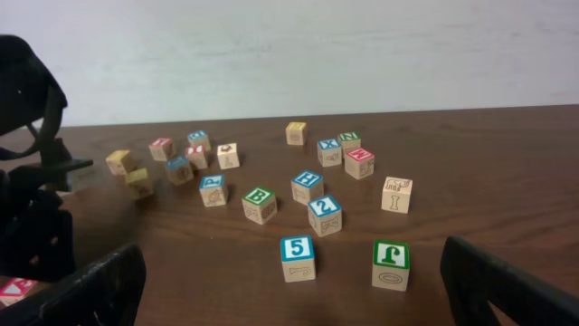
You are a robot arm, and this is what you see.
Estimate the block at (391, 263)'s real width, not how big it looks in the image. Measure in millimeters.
about 29 millimeters
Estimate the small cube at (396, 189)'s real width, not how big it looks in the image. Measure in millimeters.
about 29 millimeters
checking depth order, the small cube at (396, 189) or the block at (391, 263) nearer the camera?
the block
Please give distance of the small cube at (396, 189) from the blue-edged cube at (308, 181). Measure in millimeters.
about 102 millimeters
